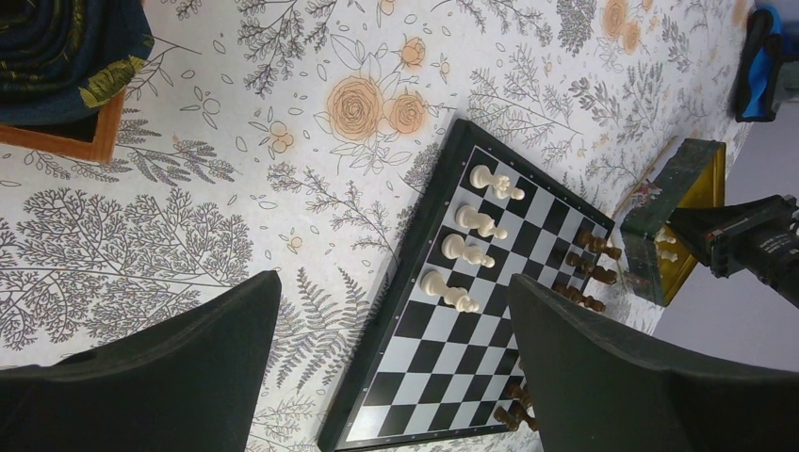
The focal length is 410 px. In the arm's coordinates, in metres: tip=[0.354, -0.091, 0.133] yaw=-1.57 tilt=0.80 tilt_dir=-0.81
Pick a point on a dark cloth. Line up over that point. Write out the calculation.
Dark cloth: pixel (75, 42)
Going straight down, the gripper lands at: (273, 202)
Offset right in the image ≈ -0.078 m
Offset up in the image ≈ 0.081 m
Image right, in the arm's axes = (cos(yaw), sin(yaw)) = (cos(-1.57), sin(-1.57)) = (0.001, -1.000)
Image up, in the arm's axes = (-sin(yaw), cos(yaw)) = (1.000, 0.001)
Move = offset right × image right + offset up × image up = -0.078 × (0.001, -1.000) + 0.081 × (1.000, 0.001) = (0.081, 0.078) m
New position = tip + move = (0.354, -0.091) + (0.081, 0.078) = (0.435, -0.013) m
Distance to move = √(0.081² + 0.078²) = 0.112 m
Lined up already (within 0.02 m)? 0.112 ≥ 0.02, so no
